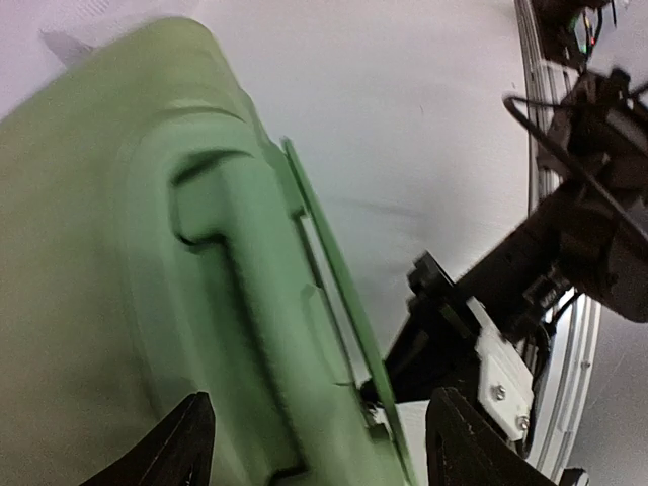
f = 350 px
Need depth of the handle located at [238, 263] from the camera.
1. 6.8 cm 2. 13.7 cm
2
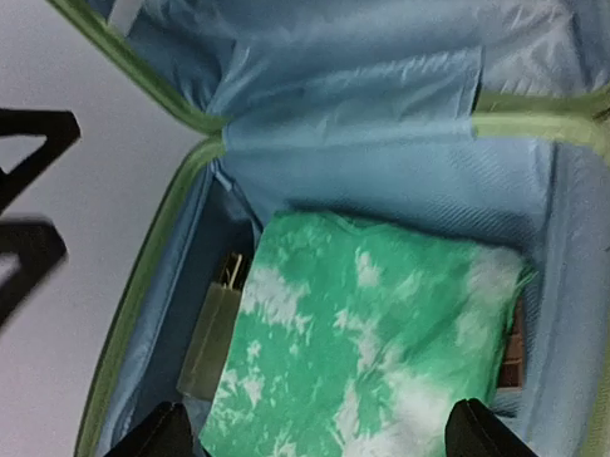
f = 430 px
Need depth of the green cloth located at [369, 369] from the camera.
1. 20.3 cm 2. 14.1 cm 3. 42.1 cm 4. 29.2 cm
4
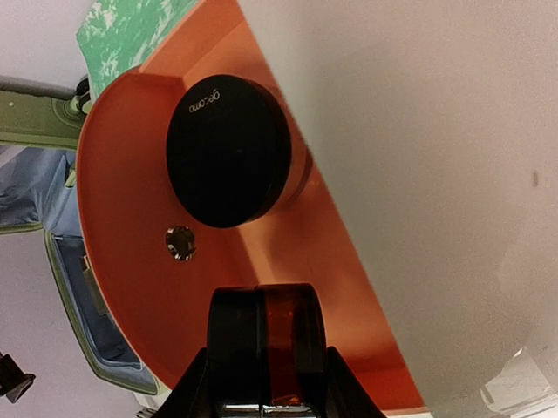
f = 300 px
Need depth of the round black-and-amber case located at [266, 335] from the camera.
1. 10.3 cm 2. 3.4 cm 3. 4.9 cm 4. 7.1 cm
4
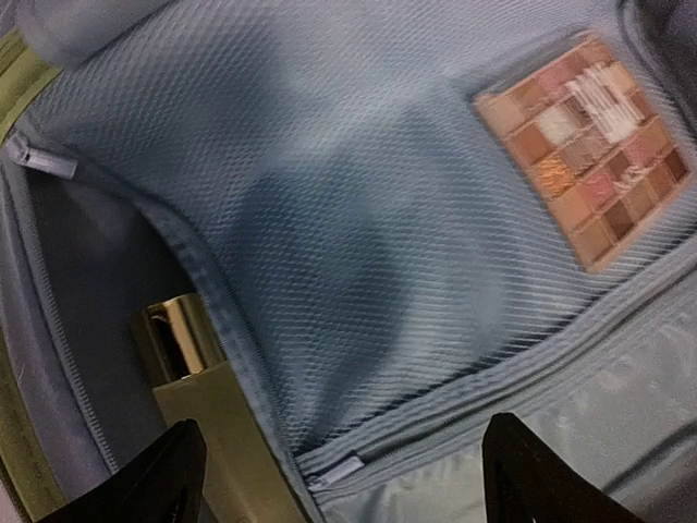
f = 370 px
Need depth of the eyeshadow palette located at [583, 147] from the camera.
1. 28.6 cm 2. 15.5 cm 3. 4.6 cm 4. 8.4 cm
2
